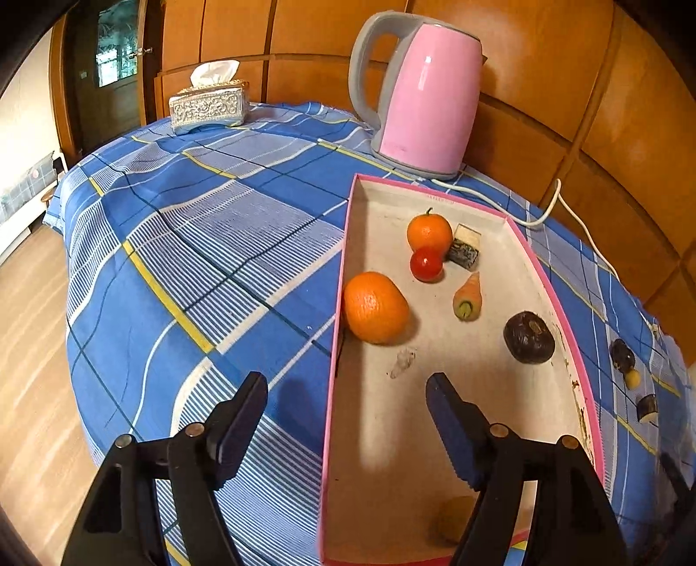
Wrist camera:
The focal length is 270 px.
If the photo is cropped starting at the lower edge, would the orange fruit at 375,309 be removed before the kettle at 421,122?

yes

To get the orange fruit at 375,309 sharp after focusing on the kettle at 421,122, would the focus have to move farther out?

no

